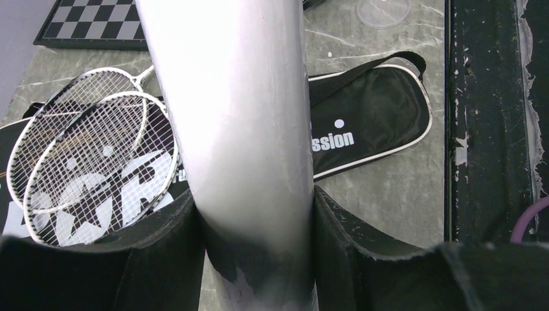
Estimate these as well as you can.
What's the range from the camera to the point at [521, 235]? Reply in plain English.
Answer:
About 22.5 centimetres.
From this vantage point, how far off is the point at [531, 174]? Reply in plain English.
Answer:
About 26.1 centimetres from the camera.
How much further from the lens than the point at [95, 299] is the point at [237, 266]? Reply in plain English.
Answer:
6.2 centimetres farther.
